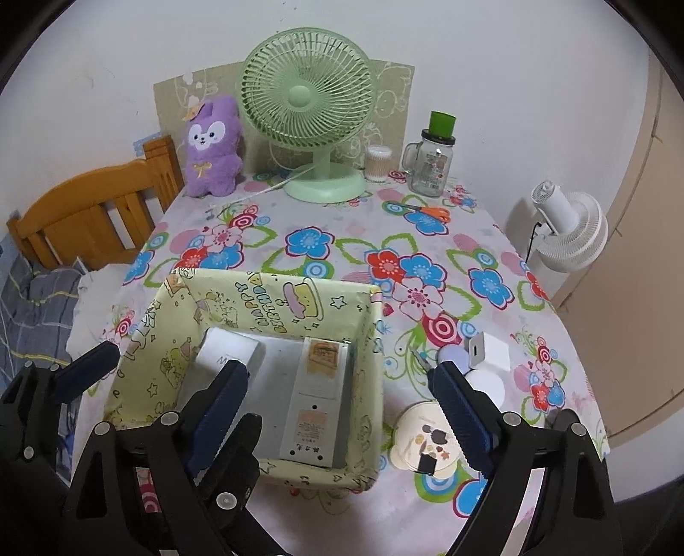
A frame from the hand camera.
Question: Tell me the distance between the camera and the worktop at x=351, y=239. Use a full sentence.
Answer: By my estimate, the worktop at x=351, y=239 is 40.7 cm from the camera.

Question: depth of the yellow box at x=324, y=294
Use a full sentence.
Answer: The camera depth at the yellow box at x=324, y=294 is 21.6 cm.

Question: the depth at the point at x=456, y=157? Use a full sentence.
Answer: Looking through the camera, the point at x=456, y=157 is about 58.9 cm away.

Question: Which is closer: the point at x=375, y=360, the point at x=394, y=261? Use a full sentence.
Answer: Comparing the point at x=375, y=360 and the point at x=394, y=261, the smaller distance from the camera belongs to the point at x=375, y=360.

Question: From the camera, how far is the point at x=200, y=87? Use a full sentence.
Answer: The camera depth at the point at x=200, y=87 is 38.5 cm.

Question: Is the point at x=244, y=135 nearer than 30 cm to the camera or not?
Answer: No.

